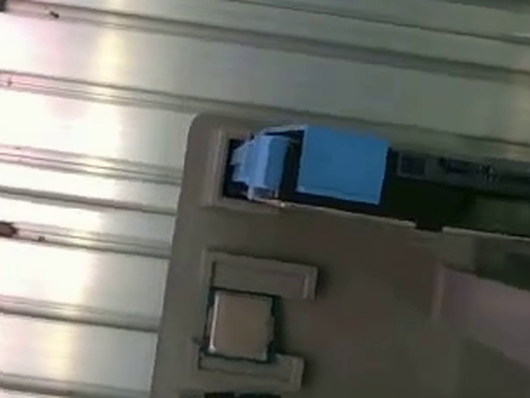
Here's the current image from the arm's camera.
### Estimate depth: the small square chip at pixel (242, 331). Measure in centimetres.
35.3 centimetres

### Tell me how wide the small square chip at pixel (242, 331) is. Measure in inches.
1.3 inches

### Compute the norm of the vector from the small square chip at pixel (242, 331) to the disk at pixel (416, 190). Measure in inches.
6.4 inches

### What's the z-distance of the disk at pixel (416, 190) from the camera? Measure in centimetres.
21.7 centimetres

